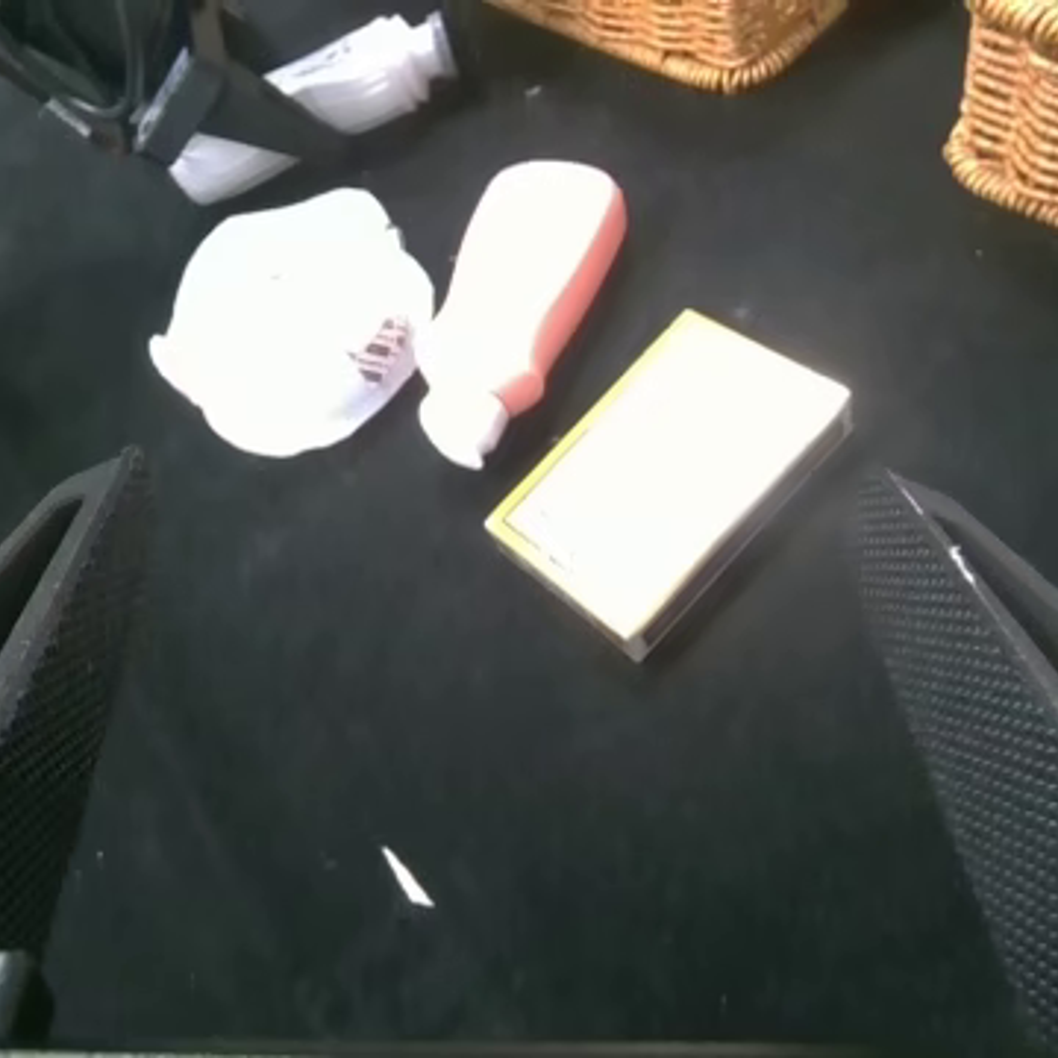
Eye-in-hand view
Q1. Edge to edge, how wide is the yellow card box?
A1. It measures about 0.063 meters.

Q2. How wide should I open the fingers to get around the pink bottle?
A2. I'd say 0.046 meters.

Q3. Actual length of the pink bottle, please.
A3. around 0.112 meters

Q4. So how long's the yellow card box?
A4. Best guess, 0.095 meters.

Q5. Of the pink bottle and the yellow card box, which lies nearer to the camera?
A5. The nearer one is the yellow card box.

